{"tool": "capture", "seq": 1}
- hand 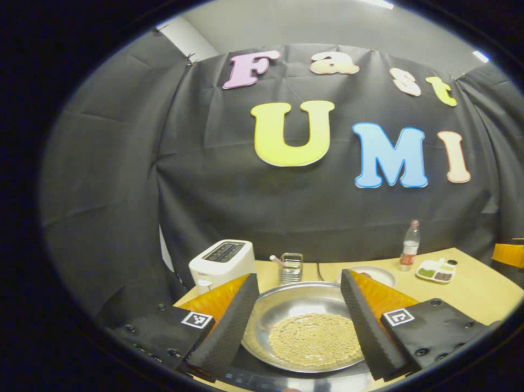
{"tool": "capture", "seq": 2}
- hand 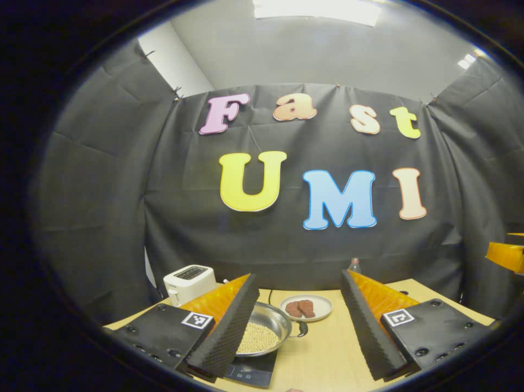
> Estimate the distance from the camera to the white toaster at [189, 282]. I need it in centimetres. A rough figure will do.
53 cm from the camera.
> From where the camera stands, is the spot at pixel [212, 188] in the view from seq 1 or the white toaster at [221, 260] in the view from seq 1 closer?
The white toaster at [221, 260] in the view from seq 1 is the nearer one.
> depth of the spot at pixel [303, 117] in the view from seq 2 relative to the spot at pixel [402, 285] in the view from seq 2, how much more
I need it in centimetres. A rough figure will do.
Depth difference is 42 cm.
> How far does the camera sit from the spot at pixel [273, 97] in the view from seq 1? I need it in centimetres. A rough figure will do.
71 cm from the camera.
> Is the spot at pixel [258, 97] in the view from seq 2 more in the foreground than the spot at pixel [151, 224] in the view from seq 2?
no
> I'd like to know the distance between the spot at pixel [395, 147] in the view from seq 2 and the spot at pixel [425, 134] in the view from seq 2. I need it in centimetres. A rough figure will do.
About 36 cm apart.
